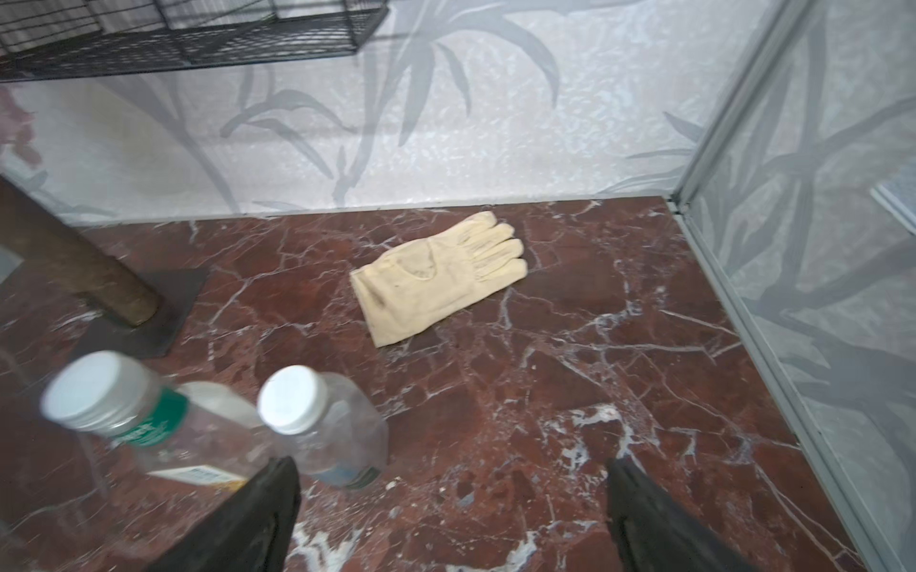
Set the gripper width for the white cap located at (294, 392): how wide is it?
0.045 meters.

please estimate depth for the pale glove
0.468 meters.

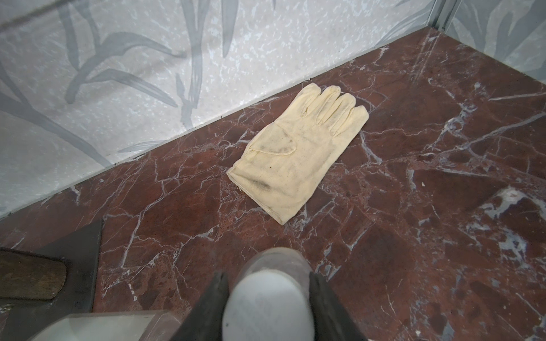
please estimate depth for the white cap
0.080 meters.

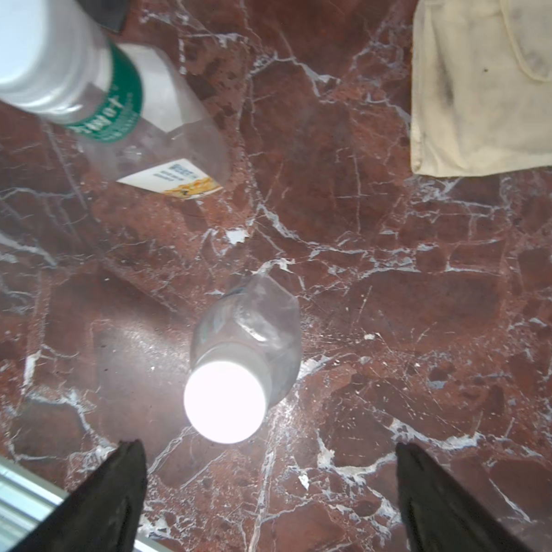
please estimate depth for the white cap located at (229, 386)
0.140 meters.

